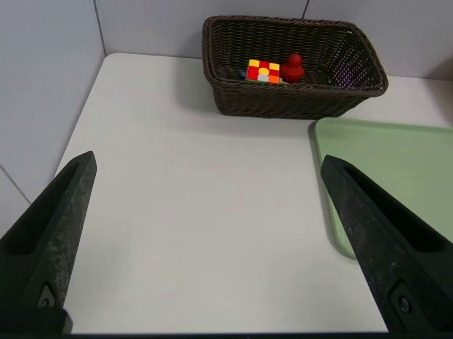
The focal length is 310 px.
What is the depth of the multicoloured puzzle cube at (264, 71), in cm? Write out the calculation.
True size ~ 5.6 cm
Opposite edges: (247, 69), (279, 74)
Size in pixels = sqrt((279 - 247)**2 + (74 - 69)**2) = 32 px
Depth = focal length * true size / size in pixels = 310 * 5.6 / 32 = 54.2 cm
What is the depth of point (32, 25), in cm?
38.8
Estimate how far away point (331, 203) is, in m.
0.451
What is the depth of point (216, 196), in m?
0.464
